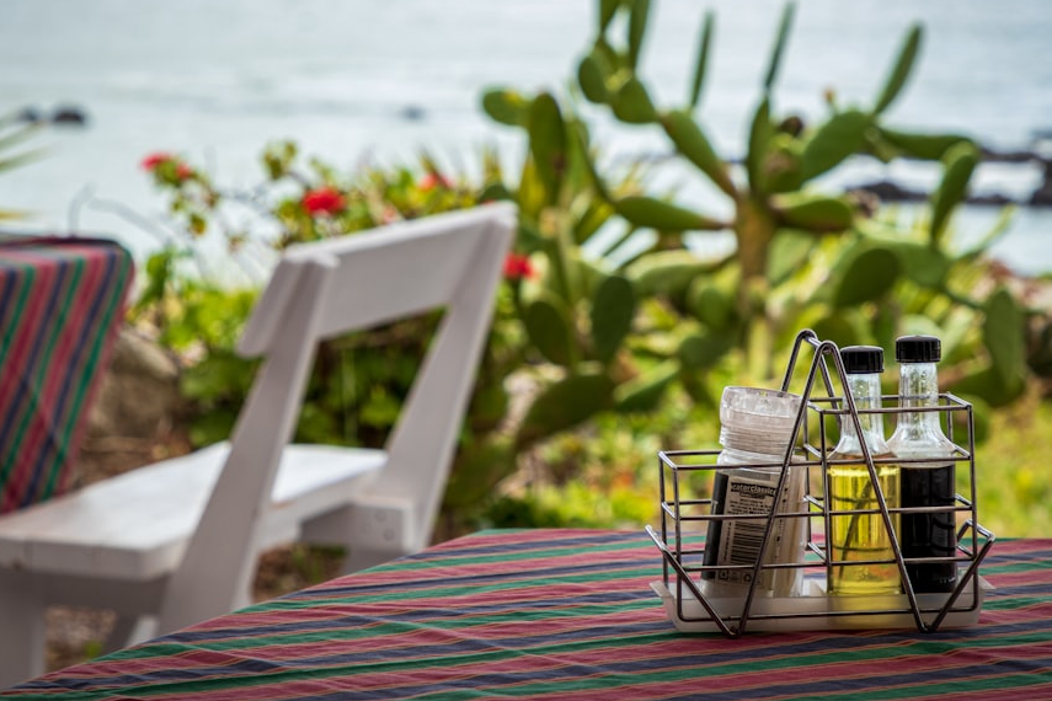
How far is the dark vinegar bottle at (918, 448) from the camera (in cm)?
258.2
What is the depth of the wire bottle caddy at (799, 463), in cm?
257.2
